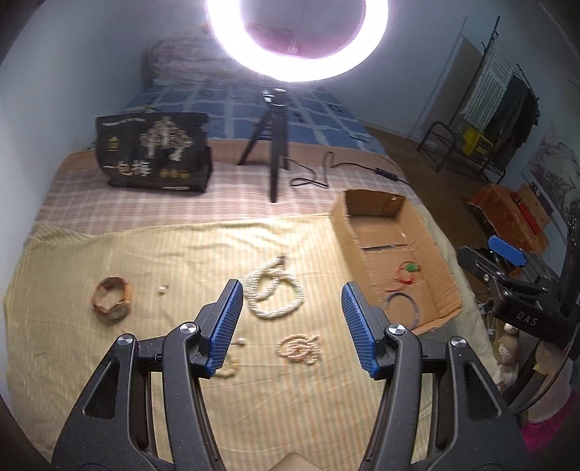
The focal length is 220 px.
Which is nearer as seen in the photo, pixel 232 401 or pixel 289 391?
pixel 232 401

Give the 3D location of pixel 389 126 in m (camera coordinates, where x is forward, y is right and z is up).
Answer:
(1.809, 0.930, 0.958)

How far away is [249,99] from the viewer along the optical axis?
2.545ft

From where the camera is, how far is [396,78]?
1.41 metres

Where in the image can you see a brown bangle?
(111, 298)

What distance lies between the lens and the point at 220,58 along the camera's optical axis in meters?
0.76

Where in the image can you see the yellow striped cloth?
(66,347)

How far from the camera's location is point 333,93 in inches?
59.42

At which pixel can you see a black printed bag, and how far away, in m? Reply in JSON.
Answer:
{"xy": [153, 151], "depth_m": 0.313}

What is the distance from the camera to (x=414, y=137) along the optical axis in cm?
190.2

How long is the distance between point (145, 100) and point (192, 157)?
2.237 ft

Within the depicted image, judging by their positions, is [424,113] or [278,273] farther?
[424,113]

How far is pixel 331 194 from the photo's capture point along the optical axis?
46.5cm

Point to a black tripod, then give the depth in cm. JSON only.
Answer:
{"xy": [273, 145], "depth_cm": 37.2}

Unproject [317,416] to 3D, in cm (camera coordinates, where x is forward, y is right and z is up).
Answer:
(20.0, 3.3, -23.0)

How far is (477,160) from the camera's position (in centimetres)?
160.2

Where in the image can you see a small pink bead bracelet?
(300, 349)

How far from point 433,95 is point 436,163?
27.42 inches

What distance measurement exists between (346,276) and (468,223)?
1.49 metres

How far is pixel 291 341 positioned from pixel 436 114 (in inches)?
95.42

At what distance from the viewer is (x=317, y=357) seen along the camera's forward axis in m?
0.25

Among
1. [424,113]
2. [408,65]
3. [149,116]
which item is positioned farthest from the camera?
[424,113]

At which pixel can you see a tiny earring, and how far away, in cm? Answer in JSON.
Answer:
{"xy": [161, 288], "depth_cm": 25.9}
